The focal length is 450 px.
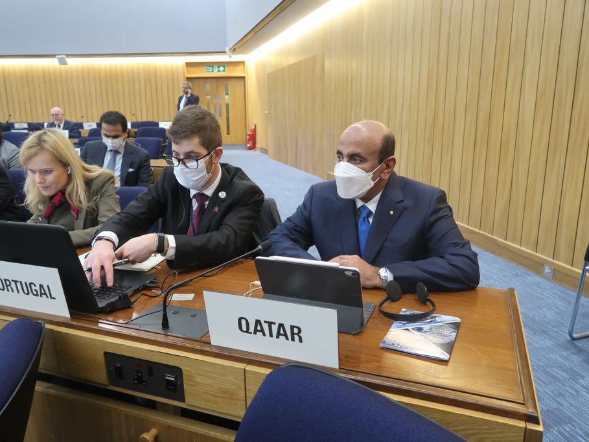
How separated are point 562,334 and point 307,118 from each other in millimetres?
6958

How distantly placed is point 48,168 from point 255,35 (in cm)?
900

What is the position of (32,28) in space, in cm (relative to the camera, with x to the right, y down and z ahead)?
(-719, -528, 1240)

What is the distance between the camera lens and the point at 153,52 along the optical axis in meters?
12.6

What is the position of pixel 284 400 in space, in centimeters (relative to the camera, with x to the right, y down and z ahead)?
(-1, 25, 64)

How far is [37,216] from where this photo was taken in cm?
223

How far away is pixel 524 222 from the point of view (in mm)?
3659

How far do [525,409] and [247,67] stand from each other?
14.4 meters

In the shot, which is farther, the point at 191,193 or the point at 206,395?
the point at 191,193

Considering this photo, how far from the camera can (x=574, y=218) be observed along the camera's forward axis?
320 cm

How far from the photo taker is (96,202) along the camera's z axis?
7.55 ft

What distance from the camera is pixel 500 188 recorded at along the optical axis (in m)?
3.89

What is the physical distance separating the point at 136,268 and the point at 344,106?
19.3 feet

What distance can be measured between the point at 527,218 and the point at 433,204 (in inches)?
88.9

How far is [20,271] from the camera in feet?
4.32

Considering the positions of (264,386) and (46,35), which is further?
(46,35)

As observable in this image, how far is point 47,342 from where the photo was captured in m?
1.28

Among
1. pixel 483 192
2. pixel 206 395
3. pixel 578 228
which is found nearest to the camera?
pixel 206 395

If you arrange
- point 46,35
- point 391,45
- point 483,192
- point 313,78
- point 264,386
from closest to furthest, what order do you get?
point 264,386, point 483,192, point 391,45, point 313,78, point 46,35

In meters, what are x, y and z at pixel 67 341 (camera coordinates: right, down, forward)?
(-0.63, 0.33, 1.25)

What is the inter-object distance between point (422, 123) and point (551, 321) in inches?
106

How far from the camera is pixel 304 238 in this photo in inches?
80.1

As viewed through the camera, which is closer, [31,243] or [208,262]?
[31,243]
